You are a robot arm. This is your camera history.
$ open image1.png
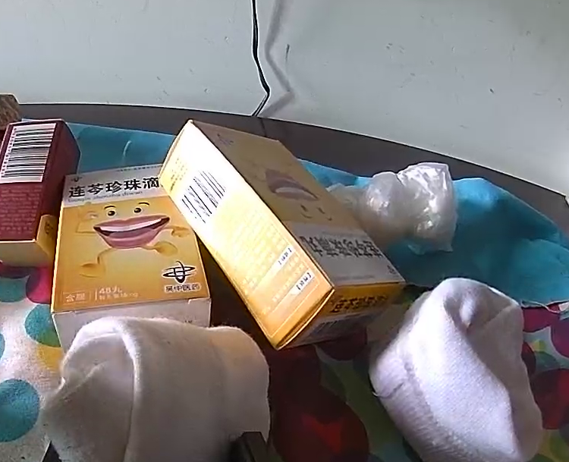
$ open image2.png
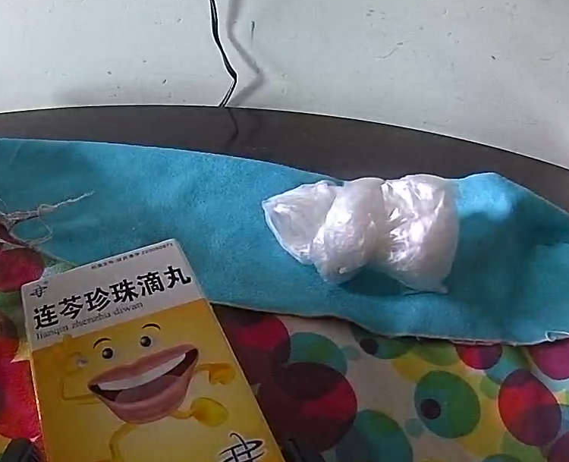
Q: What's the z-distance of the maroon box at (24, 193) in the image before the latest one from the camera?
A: Roughly 16.6 cm from the viewpoint.
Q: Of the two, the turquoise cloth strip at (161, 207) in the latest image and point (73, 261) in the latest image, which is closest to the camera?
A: The nearer one is point (73, 261) in the latest image.
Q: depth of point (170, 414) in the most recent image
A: Roughly 9.4 cm from the viewpoint.
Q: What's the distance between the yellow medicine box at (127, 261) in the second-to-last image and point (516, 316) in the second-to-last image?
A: My estimate is 12.4 cm.
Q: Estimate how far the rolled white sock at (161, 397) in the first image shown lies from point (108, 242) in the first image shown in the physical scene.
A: Roughly 8.0 cm in a straight line.
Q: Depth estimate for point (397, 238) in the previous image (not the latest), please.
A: 18.7 cm from the camera.
